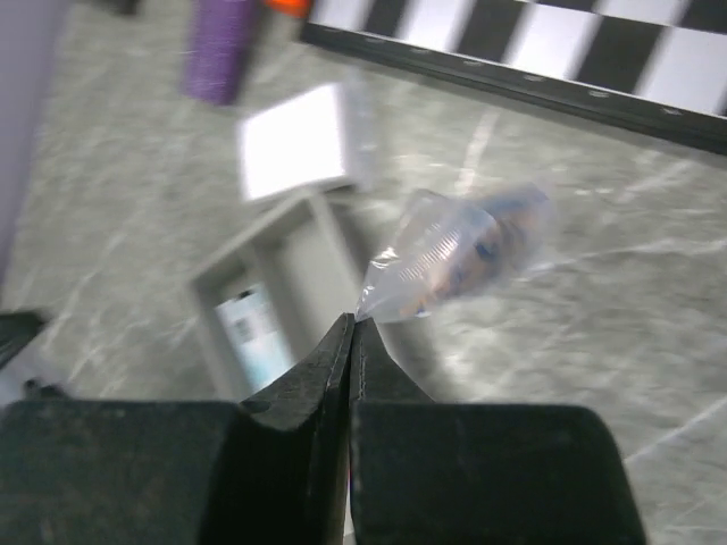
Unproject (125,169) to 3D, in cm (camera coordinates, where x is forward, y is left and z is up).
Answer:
(44.1, 24.6, 10.0)

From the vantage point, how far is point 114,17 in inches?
17.82

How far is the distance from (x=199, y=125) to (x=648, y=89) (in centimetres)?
34.1

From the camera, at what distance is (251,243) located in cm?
33.0

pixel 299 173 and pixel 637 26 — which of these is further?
pixel 299 173

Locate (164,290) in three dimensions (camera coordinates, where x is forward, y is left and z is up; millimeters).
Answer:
(414, 194, -18)

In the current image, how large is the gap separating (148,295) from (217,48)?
233 mm

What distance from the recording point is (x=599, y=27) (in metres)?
0.23

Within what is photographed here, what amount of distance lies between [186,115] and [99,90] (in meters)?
0.14

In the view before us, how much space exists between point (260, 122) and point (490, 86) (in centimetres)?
17.3

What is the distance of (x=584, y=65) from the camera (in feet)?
0.77

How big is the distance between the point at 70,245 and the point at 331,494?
0.53 metres

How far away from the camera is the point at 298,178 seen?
315 mm

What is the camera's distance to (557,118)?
0.852 ft

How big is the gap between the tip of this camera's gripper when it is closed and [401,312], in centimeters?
1.6

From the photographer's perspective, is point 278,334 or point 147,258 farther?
point 147,258

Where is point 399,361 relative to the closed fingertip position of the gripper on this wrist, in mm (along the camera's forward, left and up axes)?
(153, -24, -43)

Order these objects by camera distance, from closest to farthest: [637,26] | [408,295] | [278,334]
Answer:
[408,295]
[637,26]
[278,334]

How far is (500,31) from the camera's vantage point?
0.833 feet

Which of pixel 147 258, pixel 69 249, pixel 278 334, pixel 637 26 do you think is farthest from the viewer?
pixel 69 249

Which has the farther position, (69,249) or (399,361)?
(69,249)

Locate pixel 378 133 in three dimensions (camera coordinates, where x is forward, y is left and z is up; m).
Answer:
(0.313, -0.005, 0.096)

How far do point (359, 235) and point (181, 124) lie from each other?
0.705 feet

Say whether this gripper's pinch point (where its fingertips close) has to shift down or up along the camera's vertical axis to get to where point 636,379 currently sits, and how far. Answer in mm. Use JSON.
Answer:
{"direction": "down", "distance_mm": 41}

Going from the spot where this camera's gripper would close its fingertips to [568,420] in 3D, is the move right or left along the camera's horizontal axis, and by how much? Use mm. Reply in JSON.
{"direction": "right", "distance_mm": 20}

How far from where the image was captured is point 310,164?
12.18 inches

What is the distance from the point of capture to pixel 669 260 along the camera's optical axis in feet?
0.77
